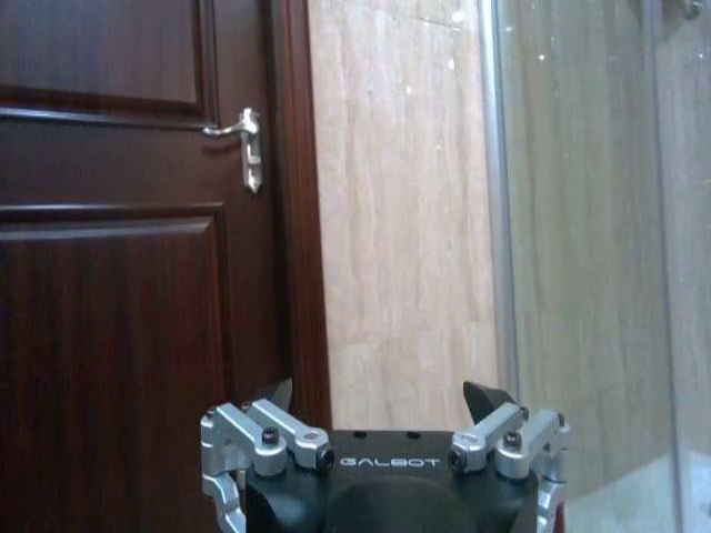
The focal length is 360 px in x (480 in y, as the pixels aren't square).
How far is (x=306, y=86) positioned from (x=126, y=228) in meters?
0.451

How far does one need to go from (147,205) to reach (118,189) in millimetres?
59

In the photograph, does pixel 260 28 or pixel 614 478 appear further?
pixel 614 478

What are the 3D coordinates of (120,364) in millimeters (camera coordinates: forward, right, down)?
(758, -508, 150)

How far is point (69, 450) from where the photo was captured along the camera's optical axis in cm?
72.3

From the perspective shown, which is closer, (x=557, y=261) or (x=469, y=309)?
(x=469, y=309)

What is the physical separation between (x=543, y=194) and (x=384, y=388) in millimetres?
679

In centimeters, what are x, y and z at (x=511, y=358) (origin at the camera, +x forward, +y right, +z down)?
(98.4, 41.9, 18.0)

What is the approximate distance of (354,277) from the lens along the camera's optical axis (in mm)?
850

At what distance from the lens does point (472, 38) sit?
100.8 cm

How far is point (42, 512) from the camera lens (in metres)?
0.707

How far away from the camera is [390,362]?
880 mm

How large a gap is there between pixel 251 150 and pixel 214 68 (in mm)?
164

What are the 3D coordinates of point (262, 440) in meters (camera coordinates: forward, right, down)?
(0.138, -0.037, 0.049)

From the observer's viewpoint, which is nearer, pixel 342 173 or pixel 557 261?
pixel 342 173

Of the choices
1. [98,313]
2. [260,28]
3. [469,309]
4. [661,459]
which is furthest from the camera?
[661,459]

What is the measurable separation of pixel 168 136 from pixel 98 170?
0.147 meters

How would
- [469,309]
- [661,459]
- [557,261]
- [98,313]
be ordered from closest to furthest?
[98,313] → [469,309] → [557,261] → [661,459]

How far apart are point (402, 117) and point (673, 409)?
133.1cm

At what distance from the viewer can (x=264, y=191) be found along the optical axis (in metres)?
0.872

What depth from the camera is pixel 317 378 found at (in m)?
0.789

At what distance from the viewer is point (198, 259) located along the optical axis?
818mm

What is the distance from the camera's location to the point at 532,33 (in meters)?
1.107
